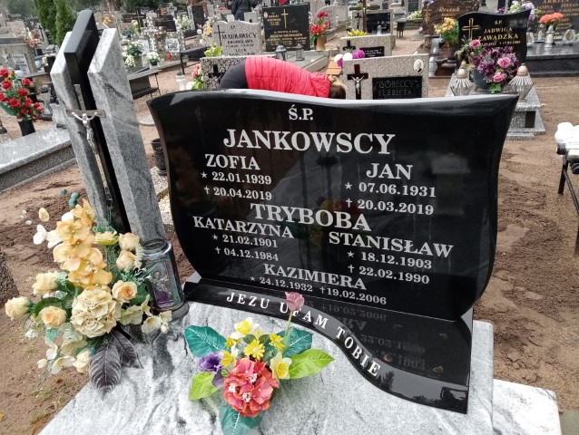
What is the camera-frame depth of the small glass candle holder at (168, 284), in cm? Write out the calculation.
Opposite edges: (153, 239), (174, 320)
Physical span across the view ~ 27.3 cm
Span in pixels = sqrt((174 - 153)**2 + (320 - 239)**2) = 84 px
Focal length ~ 470 px
Distance = focal length * physical span / span in pixels = 470 * 27.3 / 84 = 152.8 cm
